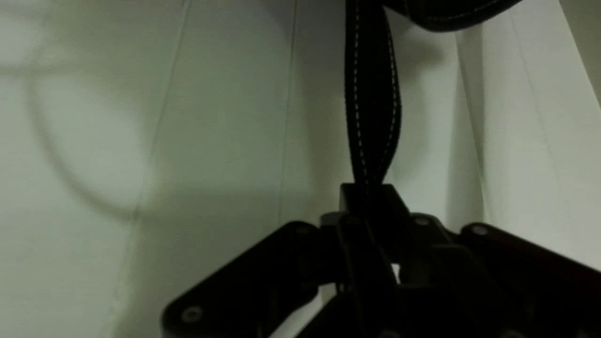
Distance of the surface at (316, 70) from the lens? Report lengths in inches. 10.4 in
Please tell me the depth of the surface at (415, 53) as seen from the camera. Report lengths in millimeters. 311 mm
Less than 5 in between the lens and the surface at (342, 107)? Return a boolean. false
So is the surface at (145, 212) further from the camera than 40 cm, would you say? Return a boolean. false
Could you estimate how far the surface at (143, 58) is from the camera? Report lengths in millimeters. 223 mm
